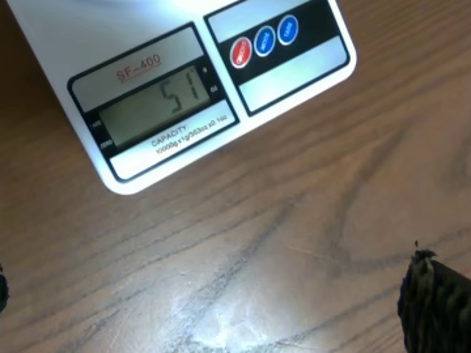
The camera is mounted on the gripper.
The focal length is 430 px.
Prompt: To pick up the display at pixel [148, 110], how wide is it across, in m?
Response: around 0.020m

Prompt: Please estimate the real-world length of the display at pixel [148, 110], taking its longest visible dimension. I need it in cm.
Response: around 5.0cm

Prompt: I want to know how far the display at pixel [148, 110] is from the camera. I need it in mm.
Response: around 204mm

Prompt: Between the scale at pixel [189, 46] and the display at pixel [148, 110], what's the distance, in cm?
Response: around 3.7cm

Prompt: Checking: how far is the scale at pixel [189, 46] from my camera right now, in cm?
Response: around 20.7cm

